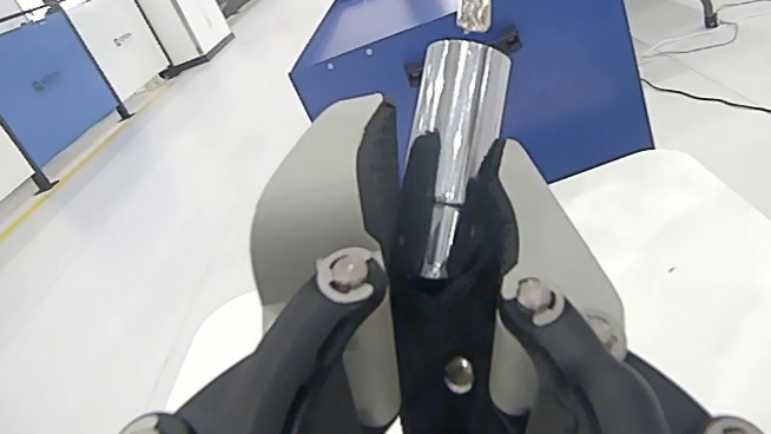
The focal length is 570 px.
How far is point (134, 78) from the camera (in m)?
5.416
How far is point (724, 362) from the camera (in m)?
0.389
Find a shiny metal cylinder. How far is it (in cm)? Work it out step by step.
Pixel: (462, 92)
Endpoints: (430, 278), (471, 41)
Apparent size = √((471 − 430)² + (278 − 41)²) = 241 px
True size ≈ 5.2 cm
Depth = focal length × true size / apparent size = 570 × 5.2 / 241 = 12.3 cm
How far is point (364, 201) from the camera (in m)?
0.101
